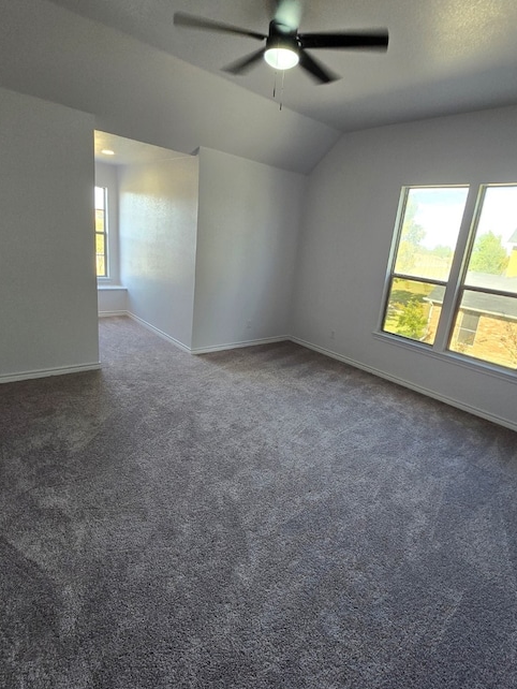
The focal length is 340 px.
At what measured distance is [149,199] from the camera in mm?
5021

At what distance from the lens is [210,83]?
3070 millimetres

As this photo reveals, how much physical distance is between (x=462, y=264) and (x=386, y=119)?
5.83 ft

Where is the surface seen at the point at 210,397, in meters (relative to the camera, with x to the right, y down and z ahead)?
(-0.45, 0.51, 3.43)

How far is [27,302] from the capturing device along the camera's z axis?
3456 millimetres

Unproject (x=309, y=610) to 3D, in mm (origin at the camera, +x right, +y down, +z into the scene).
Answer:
(239, 1194, 1562)

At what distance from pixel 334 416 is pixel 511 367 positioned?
71.8 inches

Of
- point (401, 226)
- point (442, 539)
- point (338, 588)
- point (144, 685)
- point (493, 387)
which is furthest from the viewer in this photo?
point (401, 226)

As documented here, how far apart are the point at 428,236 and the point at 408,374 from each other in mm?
1588

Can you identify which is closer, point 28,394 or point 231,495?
point 231,495

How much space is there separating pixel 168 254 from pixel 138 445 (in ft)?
9.41

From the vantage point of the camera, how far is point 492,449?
2.86 meters

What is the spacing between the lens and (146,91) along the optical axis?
3.09 metres

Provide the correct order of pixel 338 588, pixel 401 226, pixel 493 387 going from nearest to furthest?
pixel 338 588, pixel 493 387, pixel 401 226

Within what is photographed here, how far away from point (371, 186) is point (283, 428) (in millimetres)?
3071

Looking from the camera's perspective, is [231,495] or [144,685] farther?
[231,495]

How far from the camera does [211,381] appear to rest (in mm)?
3790

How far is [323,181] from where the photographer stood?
4587 millimetres

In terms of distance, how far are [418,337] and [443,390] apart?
0.65 meters

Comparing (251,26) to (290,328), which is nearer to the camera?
(251,26)

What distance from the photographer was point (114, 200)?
6.00 m

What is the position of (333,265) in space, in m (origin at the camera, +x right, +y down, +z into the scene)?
(1.05, -1.09, 4.64)

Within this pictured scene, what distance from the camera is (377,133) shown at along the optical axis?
387cm
